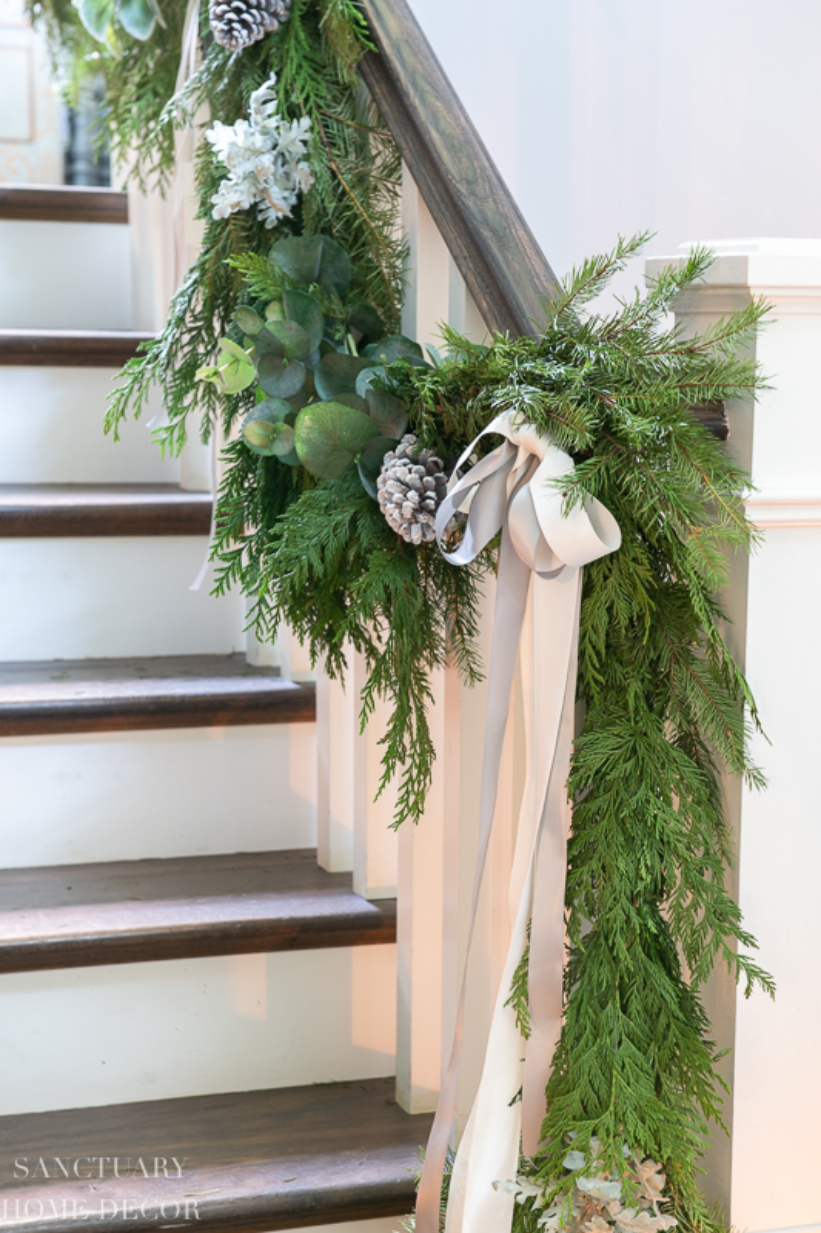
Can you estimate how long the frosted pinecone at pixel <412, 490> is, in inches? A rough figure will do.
4 in

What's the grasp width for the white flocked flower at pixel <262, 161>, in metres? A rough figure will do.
0.12 m

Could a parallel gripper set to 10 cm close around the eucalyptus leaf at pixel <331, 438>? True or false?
True

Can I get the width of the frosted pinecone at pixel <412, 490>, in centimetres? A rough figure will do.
7 cm

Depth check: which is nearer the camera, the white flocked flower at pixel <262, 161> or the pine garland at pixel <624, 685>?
The pine garland

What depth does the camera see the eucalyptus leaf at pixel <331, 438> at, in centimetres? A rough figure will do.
189 cm

